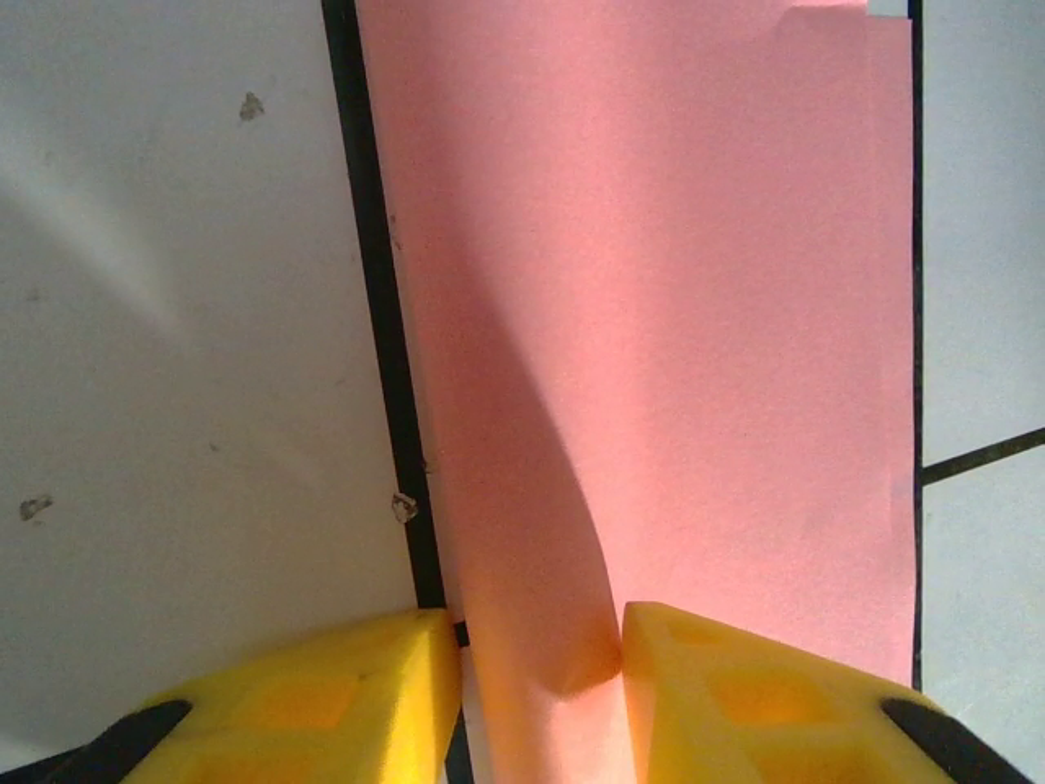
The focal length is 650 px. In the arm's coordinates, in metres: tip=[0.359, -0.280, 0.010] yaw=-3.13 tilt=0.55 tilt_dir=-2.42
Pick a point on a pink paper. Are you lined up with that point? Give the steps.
Pink paper: at (650, 195)
Going straight down, the gripper lands at: (526, 628)
Error right in the image ≈ 0.019 m
Error up in the image ≈ 0.063 m
Image right, in the arm's axes = (cos(yaw), sin(yaw)) = (cos(-3.13), sin(-3.13)) = (-1.000, -0.012)
Image up, in the arm's axes = (-sin(yaw), cos(yaw)) = (0.012, -1.000)
Move = error right × image right + error up × image up = 0.019 × (-1.000, -0.012) + 0.063 × (0.012, -1.000) = (-0.018, -0.063) m
Target = tip + move = (0.359, -0.280) + (-0.018, -0.063) = (0.341, -0.343) m
Distance to move = √((-0.018)² + (-0.063)²) = 0.066 m
Lined up (within 0.02 m)? 0.066 ≥ 0.02, so no
